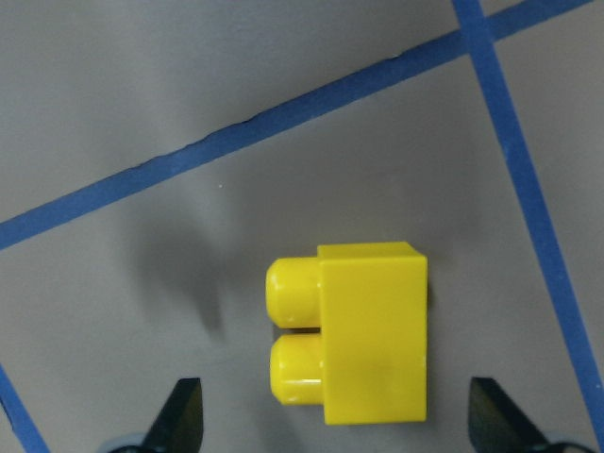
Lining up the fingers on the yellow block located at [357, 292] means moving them 6 mm to the right and 35 mm up.
